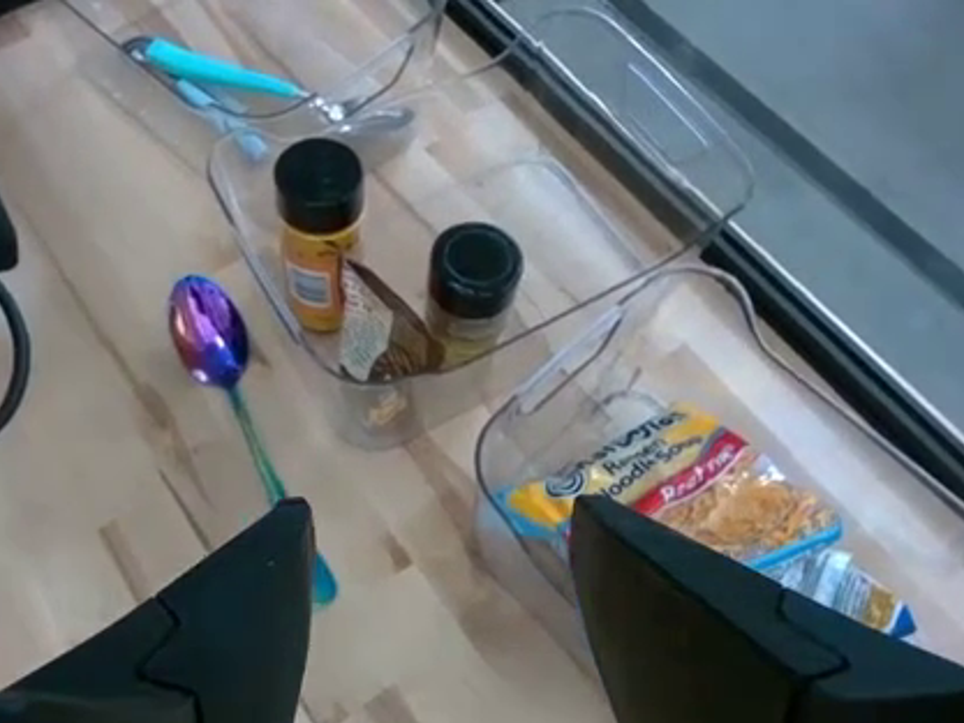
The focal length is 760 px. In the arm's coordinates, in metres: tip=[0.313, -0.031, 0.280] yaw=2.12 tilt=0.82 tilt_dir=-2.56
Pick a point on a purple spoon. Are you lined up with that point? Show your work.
Purple spoon: at (213, 336)
Going straight down, the gripper lands at: (428, 709)
Gap right in the image ≈ -0.119 m
Gap up in the image ≈ 0.195 m
Image right, in the arm's axes = (cos(yaw), sin(yaw)) = (cos(2.12), sin(2.12)) = (-0.522, 0.853)
Image up, in the arm's axes = (-sin(yaw), cos(yaw)) = (-0.853, -0.522)
Move = gap right × image right + gap up × image up = -0.119 × (-0.522, 0.853) + 0.195 × (-0.853, -0.522) = (-0.104, -0.203) m
Target = tip + move = (0.313, -0.031) + (-0.104, -0.203) = (0.209, -0.234) m
Distance to move = √((-0.104)² + (-0.203)²) = 0.228 m
Lined up (within 0.02 m)? 0.228 ≥ 0.02, so no
